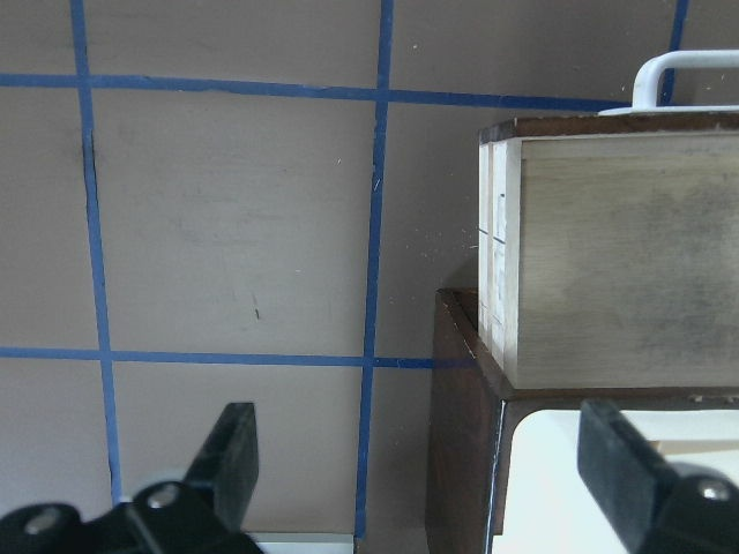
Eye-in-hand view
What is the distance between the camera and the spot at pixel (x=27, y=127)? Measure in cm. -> 43.4 centimeters
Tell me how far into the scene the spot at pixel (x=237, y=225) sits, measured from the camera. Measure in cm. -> 46.3 centimeters
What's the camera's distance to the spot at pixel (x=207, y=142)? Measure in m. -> 0.444 meters
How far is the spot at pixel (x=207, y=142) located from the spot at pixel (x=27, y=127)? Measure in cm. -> 14.4 centimeters
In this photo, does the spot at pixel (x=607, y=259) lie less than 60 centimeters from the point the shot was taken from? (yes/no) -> Yes
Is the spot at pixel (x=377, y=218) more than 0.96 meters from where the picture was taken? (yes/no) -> No
